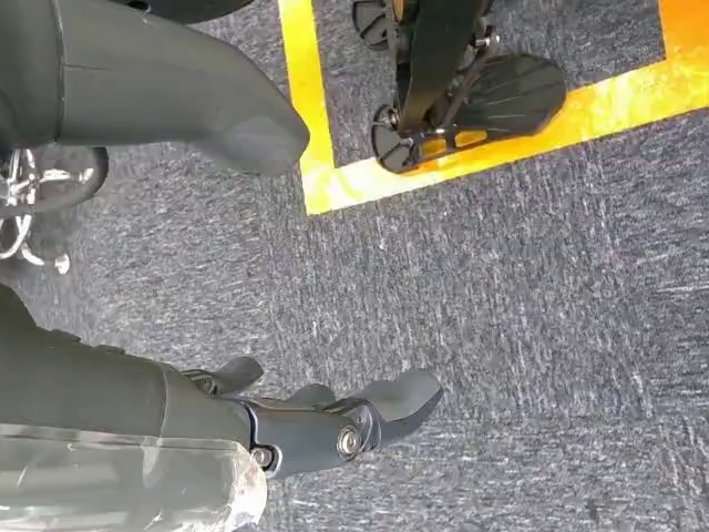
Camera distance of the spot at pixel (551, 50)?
about 21.2 inches

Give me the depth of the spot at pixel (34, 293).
about 40.3 inches

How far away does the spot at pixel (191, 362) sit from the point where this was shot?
about 31.2 inches

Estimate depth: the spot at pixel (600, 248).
about 20.2 inches

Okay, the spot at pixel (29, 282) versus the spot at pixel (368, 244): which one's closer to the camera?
the spot at pixel (368, 244)

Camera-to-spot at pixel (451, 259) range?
about 23.1 inches

